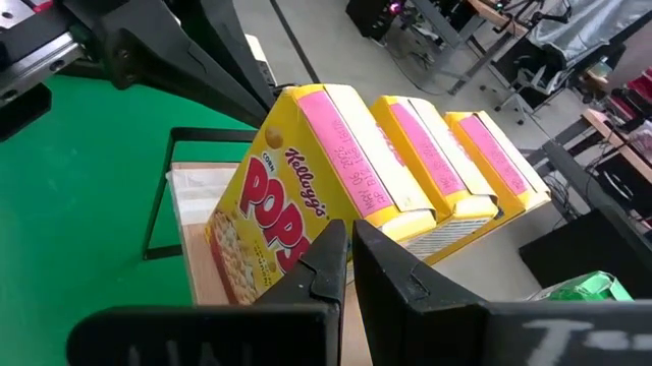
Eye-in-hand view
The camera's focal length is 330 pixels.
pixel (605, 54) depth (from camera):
3.430 meters
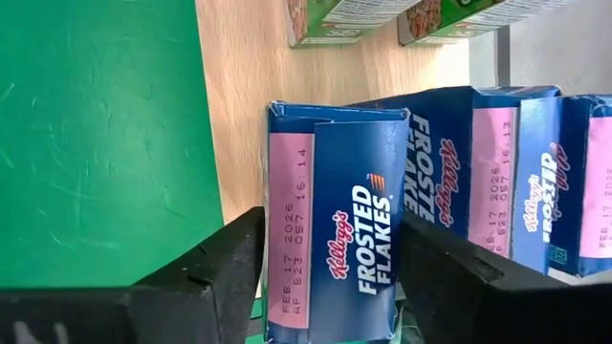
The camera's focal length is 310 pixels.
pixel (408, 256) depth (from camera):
0.090 meters
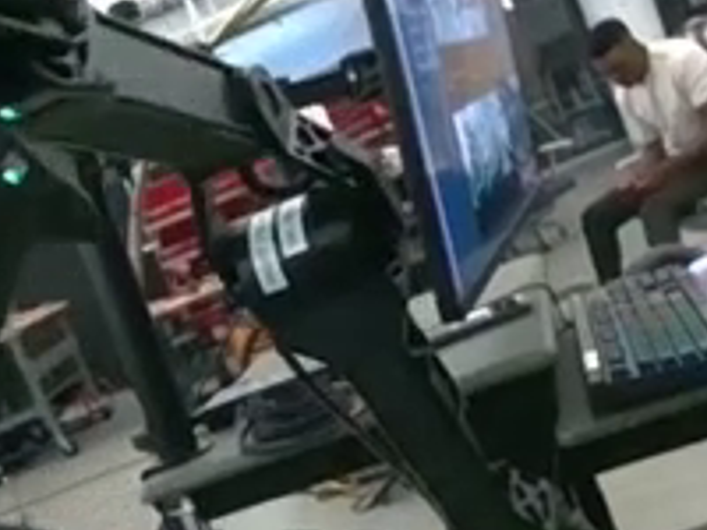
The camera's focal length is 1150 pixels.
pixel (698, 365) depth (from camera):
1.103 meters
